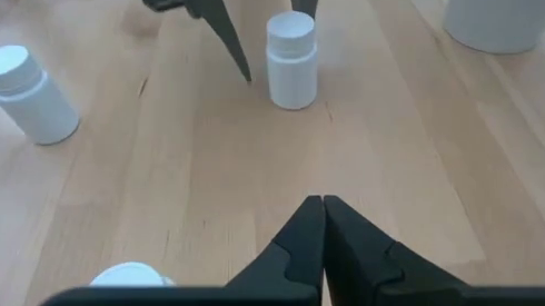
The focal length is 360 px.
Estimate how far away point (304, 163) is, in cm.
26.9
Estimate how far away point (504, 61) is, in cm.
33.3
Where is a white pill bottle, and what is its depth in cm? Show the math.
Position in the image: (293, 61)
Opposite edges: (289, 11), (295, 109)
Apparent size = √((295 − 289)² + (109 − 11)²) = 98 px
Real size ≈ 7.6 cm
Distance = focal length × real size ÷ apparent size = 360 × 7.6 ÷ 98 = 27.9 cm
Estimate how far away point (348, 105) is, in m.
0.30
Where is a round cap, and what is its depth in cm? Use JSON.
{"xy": [6, 68], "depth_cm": 24.4}
